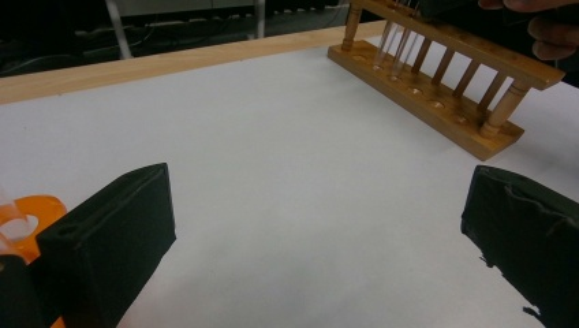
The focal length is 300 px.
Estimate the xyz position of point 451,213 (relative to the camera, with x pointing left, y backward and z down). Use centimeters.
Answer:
(-12.7, -23.2, 3.9)

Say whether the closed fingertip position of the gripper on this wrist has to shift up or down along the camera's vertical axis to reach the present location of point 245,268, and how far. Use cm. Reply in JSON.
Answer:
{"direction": "down", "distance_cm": 6.3}

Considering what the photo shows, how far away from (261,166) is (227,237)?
0.072 m

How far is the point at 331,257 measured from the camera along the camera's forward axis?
0.644ft

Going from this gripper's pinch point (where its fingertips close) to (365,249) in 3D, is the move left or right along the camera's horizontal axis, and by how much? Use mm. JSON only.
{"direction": "right", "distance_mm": 42}

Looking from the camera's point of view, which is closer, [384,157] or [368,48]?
[384,157]

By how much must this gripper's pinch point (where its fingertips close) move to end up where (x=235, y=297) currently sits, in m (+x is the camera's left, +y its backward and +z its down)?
(0.041, -0.061, 0.075)

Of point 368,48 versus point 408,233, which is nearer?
point 408,233

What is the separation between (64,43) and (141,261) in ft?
5.589

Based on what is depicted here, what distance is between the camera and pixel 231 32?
6.471 feet

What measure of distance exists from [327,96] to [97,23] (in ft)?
6.610

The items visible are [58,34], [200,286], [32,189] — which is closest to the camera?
[200,286]

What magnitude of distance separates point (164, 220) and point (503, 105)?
29.7 cm

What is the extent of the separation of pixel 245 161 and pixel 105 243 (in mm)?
192

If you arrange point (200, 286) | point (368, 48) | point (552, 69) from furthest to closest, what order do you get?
1. point (368, 48)
2. point (552, 69)
3. point (200, 286)

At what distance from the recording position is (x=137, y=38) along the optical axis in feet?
5.802

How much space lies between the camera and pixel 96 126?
26.7cm

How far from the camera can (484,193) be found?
0.077 meters

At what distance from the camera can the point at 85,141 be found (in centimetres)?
25.2

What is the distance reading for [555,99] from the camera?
0.387 meters

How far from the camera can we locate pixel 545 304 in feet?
0.204

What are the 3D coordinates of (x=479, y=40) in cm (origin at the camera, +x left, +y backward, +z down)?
(-17.8, -27.5, -11.6)

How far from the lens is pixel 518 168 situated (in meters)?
0.279

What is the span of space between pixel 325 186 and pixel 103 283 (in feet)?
0.632

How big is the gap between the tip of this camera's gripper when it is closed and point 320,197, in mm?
124

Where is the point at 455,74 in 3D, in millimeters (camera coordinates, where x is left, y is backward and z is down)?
(-229, -406, -124)

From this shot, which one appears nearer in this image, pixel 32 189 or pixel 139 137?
pixel 32 189
